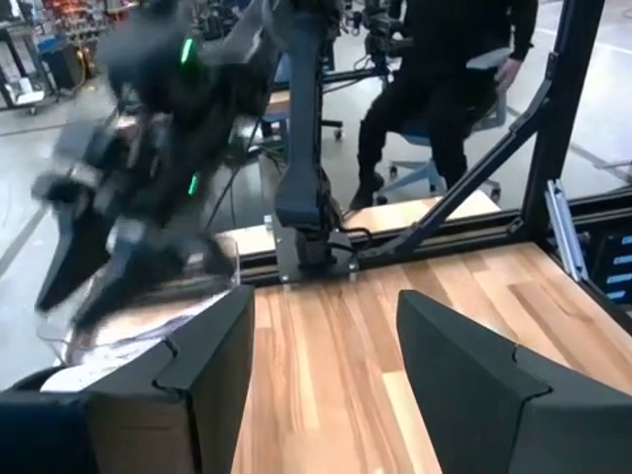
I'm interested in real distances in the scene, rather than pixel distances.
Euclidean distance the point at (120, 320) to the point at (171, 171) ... 41.7 cm
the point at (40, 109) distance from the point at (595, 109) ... 578.9 cm
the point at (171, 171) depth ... 32.1 cm
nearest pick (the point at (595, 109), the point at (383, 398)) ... the point at (383, 398)
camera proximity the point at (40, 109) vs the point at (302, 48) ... the point at (302, 48)
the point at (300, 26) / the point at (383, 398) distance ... 46.4 cm
